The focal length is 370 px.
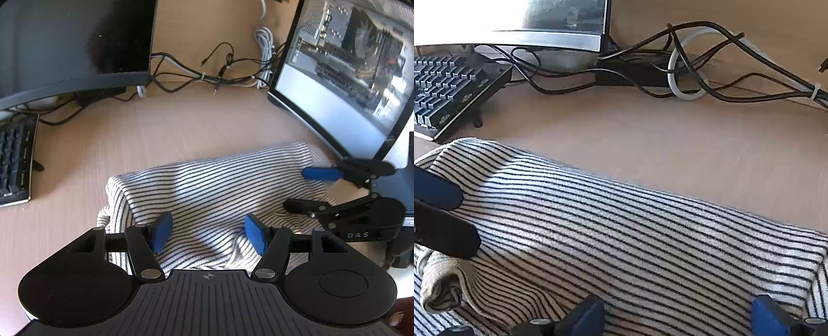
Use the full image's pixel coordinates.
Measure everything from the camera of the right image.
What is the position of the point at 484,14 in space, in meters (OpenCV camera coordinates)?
(-0.161, -0.178, 0.383)

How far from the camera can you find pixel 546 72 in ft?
1.77

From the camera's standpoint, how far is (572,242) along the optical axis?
0.18 metres

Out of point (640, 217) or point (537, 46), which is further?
point (537, 46)

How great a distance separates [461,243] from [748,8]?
1.349ft

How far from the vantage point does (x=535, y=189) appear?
212 mm

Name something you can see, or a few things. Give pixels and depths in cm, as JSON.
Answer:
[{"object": "striped garment", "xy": [652, 238], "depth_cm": 17.4}]

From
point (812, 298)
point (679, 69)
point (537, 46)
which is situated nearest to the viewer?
point (812, 298)

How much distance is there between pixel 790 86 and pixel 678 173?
8.20 inches

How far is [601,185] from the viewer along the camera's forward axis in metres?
0.21

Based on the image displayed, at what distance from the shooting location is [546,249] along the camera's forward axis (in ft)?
0.59

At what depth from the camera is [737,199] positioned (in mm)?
275

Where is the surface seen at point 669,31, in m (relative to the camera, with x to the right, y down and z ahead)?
(0.056, -0.175, 0.450)

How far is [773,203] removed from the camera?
268 millimetres

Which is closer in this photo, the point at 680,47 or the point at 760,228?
the point at 760,228

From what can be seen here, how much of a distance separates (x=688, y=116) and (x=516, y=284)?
29.2 centimetres

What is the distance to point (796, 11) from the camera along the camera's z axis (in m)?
0.38

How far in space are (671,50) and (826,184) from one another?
26.2 cm
